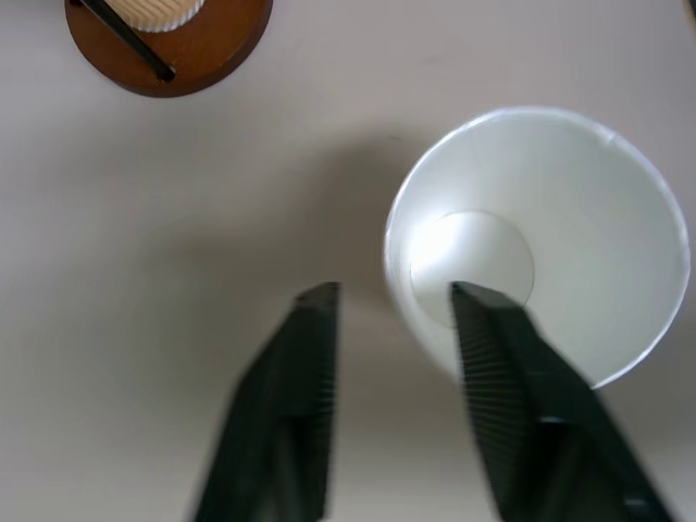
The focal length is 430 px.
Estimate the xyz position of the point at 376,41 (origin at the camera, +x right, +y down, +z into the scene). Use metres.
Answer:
(0.014, -0.113, 0.216)

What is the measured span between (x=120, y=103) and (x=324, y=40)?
116mm

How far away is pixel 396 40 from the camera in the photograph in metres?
0.21

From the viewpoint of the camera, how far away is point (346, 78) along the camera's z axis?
0.712ft

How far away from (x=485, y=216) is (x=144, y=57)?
0.18m

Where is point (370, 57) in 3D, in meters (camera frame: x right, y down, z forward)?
(0.011, -0.105, 0.216)

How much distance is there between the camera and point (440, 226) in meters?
0.19

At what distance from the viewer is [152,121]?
8.99 inches

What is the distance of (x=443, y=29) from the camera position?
0.698 ft

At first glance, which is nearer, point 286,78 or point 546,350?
point 546,350

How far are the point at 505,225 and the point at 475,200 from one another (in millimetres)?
18

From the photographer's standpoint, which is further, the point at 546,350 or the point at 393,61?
the point at 393,61

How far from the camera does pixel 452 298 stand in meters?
0.10

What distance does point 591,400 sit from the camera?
66mm

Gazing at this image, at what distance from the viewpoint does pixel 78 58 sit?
23.4cm

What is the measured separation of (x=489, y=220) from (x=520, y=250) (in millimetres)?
21

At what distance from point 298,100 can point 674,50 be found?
0.18m

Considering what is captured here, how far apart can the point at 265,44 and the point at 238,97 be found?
0.03 metres

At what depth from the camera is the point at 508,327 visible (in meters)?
0.07

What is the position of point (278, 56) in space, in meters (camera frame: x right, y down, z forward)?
(-0.037, -0.108, 0.223)

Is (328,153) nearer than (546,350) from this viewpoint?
No
